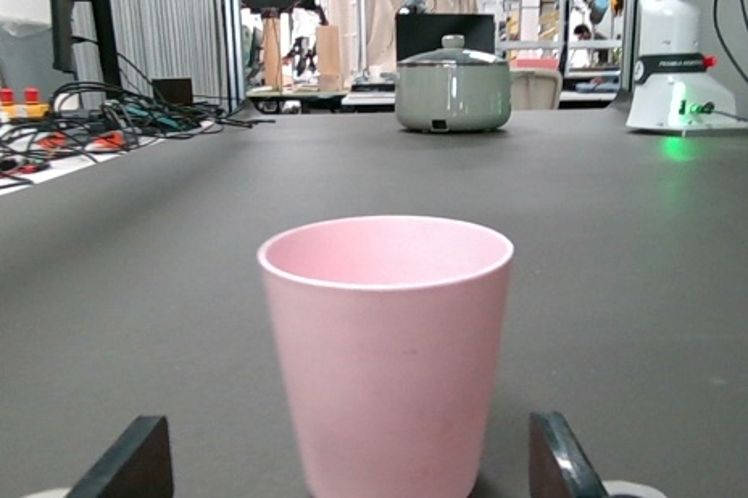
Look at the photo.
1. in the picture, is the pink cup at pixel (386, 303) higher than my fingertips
Yes.
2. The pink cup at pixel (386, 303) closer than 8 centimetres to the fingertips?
Yes.
